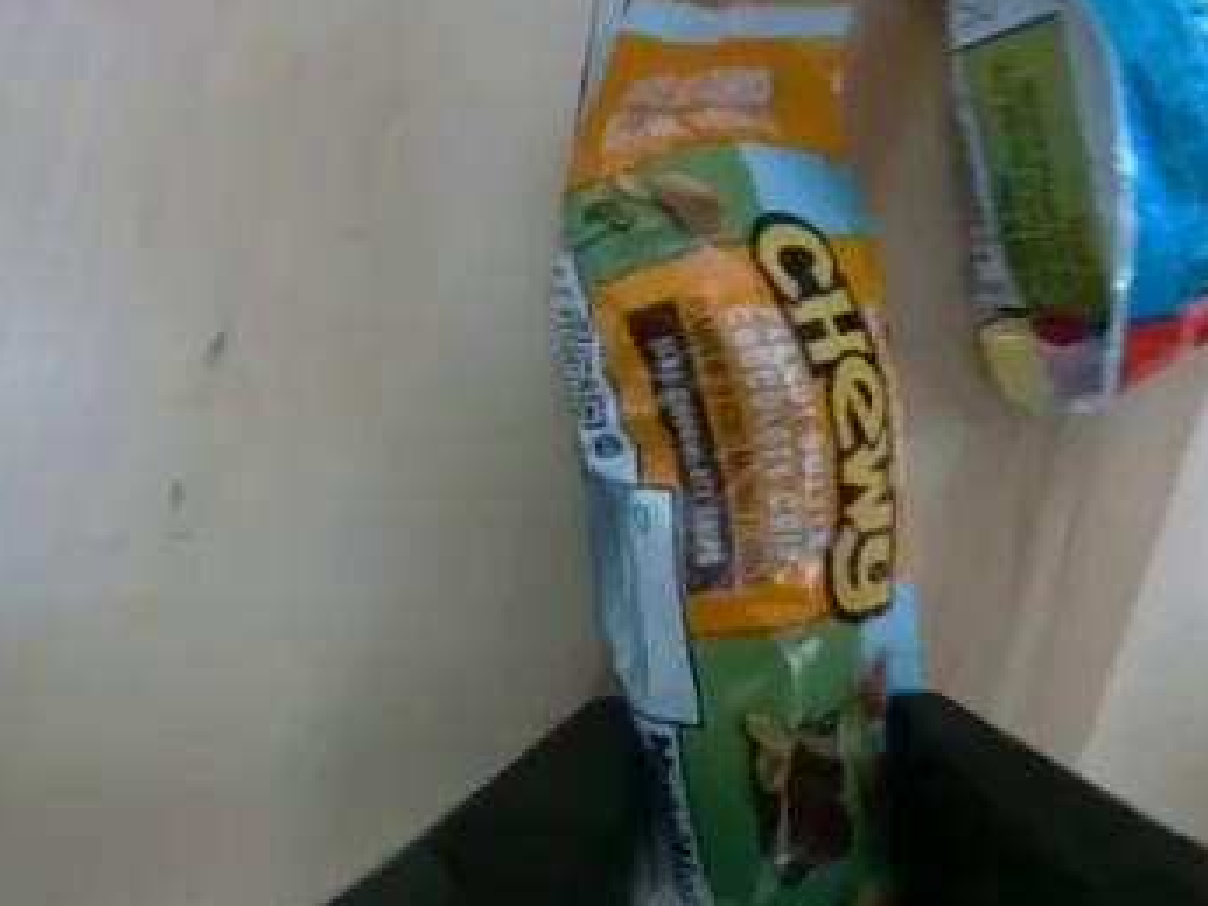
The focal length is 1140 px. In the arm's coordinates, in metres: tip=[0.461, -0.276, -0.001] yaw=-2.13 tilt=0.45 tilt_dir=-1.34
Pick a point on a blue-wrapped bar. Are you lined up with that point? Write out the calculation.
Blue-wrapped bar: pixel (1171, 106)
Where the gripper would land: (775, 751)
Gap right in the image ≈ 0.021 m
Gap up in the image ≈ 0.055 m
Image right, in the arm's axes = (cos(yaw), sin(yaw)) = (cos(-2.13), sin(-2.13)) = (-0.531, -0.848)
Image up, in the arm's axes = (-sin(yaw), cos(yaw)) = (0.848, -0.531)
Move = gap right × image right + gap up × image up = 0.021 × (-0.531, -0.848) + 0.055 × (0.848, -0.531) = (0.035, -0.047) m
Target = tip + move = (0.461, -0.276) + (0.035, -0.047) = (0.496, -0.323) m
Distance to move = √(0.035² + (-0.047)²) = 0.059 m
Lined up (within 0.02 m)? 0.059 ≥ 0.02, so no
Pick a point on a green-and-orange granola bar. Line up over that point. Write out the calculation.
Green-and-orange granola bar: pixel (747, 578)
Where the gripper would land: (775, 751)
Gap right in the image ≈ -0.011 m
Gap up in the image ≈ 0.018 m
Image right, in the arm's axes = (cos(yaw), sin(yaw)) = (cos(-2.13), sin(-2.13)) = (-0.531, -0.848)
Image up, in the arm's axes = (-sin(yaw), cos(yaw)) = (0.848, -0.531)
Move = gap right × image right + gap up × image up = -0.011 × (-0.531, -0.848) + 0.018 × (0.848, -0.531) = (0.021, 0.000) m
Target = tip + move = (0.461, -0.276) + (0.021, 0.000) = (0.482, -0.276) m
Distance to move = √(0.021² + 0.000²) = 0.021 m
Lined up before the move (within 0.02 m)? 0.021 ≥ 0.02, so no
